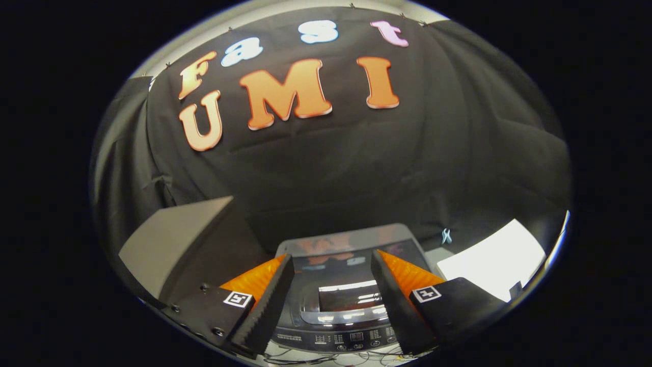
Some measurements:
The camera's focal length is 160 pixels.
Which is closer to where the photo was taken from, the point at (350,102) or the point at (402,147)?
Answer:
point at (350,102)
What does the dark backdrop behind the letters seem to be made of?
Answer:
Black cloth
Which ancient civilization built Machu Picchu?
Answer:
The Inca
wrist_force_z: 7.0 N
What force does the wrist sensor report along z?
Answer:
7.0 N
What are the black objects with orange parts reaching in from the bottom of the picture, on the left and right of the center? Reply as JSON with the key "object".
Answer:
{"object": "gripper fingers"}
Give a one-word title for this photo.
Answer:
Gripper
